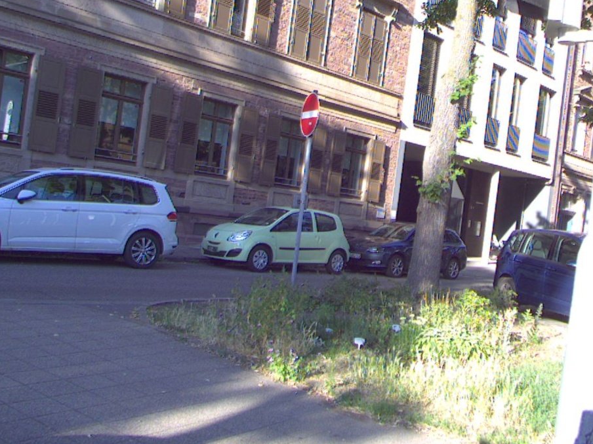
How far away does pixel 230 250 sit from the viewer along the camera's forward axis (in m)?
13.9

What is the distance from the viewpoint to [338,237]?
51.3 feet

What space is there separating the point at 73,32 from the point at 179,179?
13.7 feet

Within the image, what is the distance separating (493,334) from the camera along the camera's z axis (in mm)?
8067

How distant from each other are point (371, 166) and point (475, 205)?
1040 centimetres

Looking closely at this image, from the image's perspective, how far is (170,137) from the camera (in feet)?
55.2

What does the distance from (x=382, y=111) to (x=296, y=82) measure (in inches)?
150

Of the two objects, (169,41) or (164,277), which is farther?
(169,41)

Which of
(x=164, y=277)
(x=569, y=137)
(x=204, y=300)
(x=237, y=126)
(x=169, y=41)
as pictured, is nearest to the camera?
(x=204, y=300)

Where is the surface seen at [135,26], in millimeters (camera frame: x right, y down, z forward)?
(-3814, -4533, 15861)

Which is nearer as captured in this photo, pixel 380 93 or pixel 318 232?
pixel 318 232

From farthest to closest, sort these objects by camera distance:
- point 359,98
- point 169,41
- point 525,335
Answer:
point 359,98
point 169,41
point 525,335

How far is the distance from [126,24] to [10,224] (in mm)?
6759

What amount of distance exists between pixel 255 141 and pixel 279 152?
1.75m

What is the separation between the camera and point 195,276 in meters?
12.2

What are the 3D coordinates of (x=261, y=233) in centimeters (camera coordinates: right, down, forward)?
(-73, 23, 1409)

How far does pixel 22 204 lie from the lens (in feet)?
35.5

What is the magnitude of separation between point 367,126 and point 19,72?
35.0 feet

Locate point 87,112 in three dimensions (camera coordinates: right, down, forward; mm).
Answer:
(-4731, -2430, 15304)

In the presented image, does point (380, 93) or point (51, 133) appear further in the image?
point (380, 93)

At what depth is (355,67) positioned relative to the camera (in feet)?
67.7

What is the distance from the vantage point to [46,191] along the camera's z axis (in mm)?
12586

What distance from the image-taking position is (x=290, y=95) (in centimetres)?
1901
